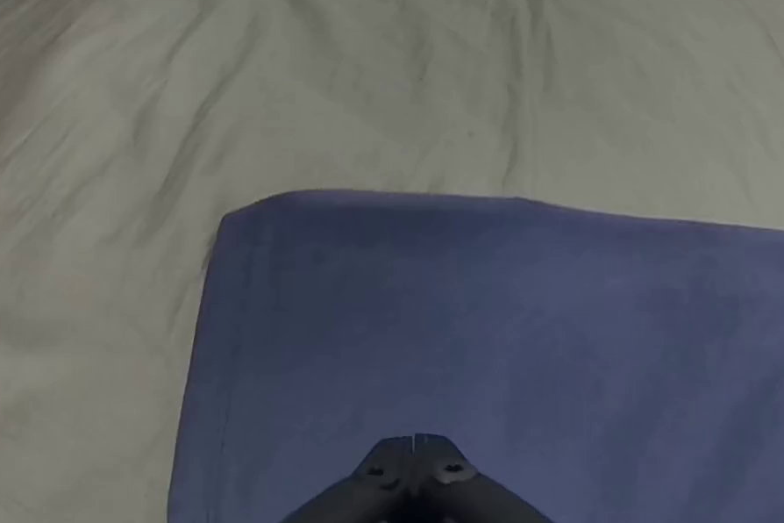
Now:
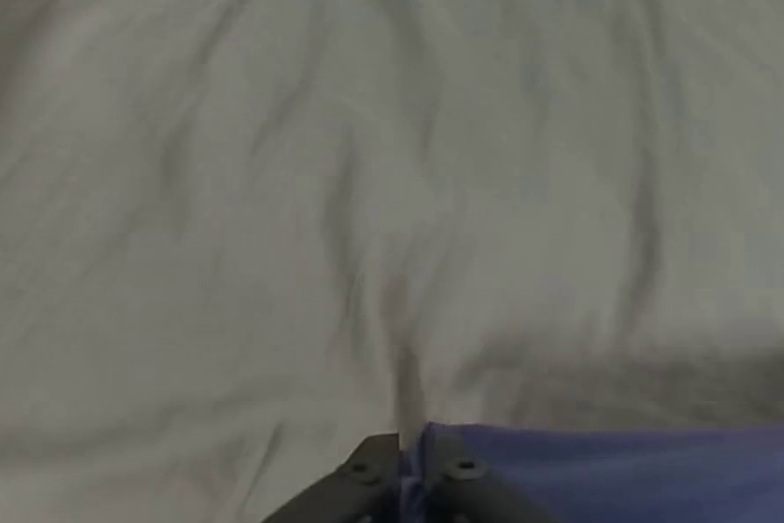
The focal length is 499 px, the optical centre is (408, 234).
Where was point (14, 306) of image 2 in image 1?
[20, 220]
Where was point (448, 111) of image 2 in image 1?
[345, 75]
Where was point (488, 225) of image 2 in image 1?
[370, 141]
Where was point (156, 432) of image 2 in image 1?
[112, 287]
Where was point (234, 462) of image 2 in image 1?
[166, 302]
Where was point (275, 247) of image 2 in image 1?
[210, 164]
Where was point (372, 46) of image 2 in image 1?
[291, 42]
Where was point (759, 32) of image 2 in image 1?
[646, 7]
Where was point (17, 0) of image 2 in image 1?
[29, 36]
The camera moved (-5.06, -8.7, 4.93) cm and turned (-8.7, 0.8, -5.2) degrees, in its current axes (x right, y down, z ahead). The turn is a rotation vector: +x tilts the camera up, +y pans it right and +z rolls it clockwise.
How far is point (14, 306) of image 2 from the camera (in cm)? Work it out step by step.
In image 1: (20, 220)
Lens distortion: too large to triangulate
Depth by eye ≈ 15.7 cm
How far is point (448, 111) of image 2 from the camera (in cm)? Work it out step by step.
In image 1: (345, 75)
Lens distortion: small
Without the rotation = (345, 75) rotated by (8.7, -0.8, 5.2) degrees = (353, -20)
Shift in y = -20 − 111 = -131 px
Pixels from centre = -20 − 234 = -254 px
Depth = (focal length × move down − pixels from centre × move ahead) ÷ shift = (499 × (-8.7) − (-254) × 4.93) ÷ (-131) = (-4341.3 − (-1252.22)) ÷ (-131) = -3089.08 ÷ (-131) = 23.6 cm
